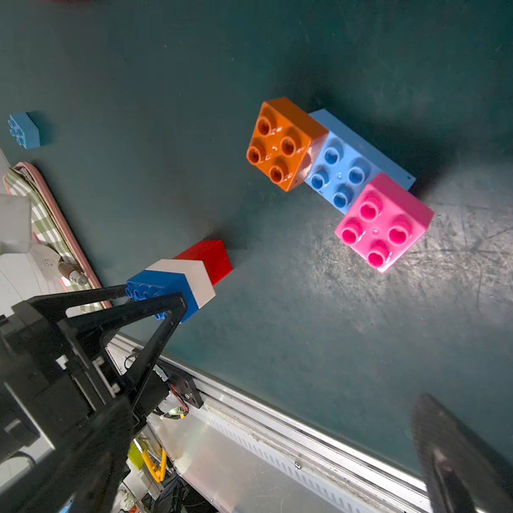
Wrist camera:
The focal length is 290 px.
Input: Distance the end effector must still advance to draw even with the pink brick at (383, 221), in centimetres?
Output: Looks like 6.5 centimetres.
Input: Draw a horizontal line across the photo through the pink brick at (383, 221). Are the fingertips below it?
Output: Yes.
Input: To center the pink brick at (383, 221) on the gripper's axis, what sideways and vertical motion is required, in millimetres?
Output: Move 56 millimetres to the right and 40 millimetres up.
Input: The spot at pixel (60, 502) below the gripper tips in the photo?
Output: Yes.
